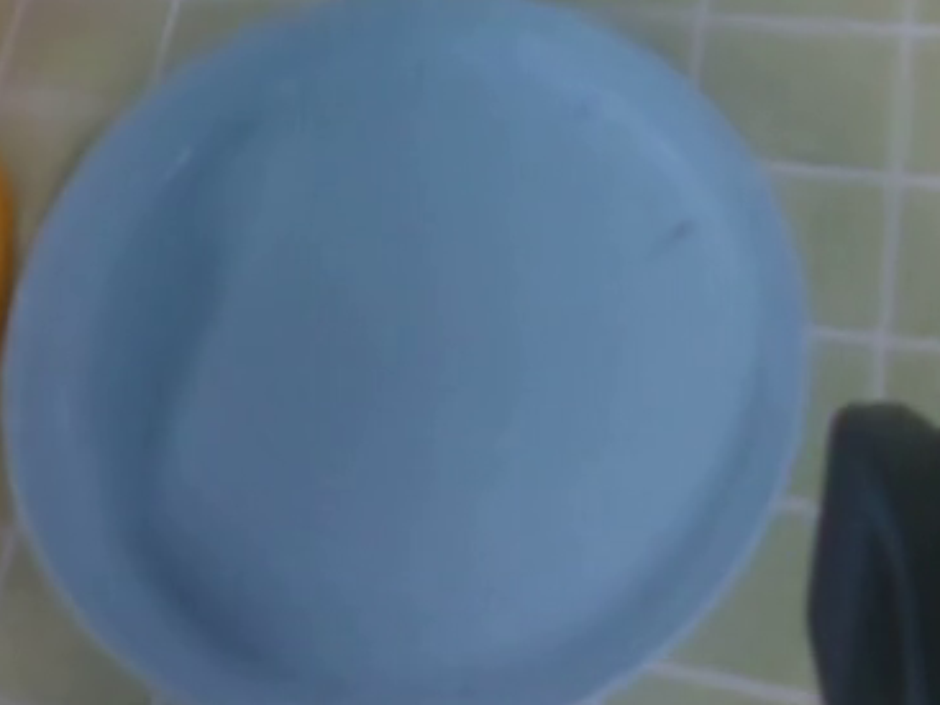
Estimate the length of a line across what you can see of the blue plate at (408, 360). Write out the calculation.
Physical span ~ 19.0 cm
Opposite edges: (3, 374), (805, 374)
Apparent span = 805 - 3 = 802 px
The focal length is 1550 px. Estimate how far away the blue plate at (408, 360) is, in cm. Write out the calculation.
Depth = focal length * physical span / apparent span = 1550 * 19.0 / 802 = 36.7 cm
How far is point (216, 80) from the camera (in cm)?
41.1
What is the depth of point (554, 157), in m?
0.40
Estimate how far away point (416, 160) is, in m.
0.41
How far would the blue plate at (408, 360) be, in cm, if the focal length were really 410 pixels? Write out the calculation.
Depth = focal length * physical span / apparent span = 410 * 19.0 / 802 = 9.7 cm
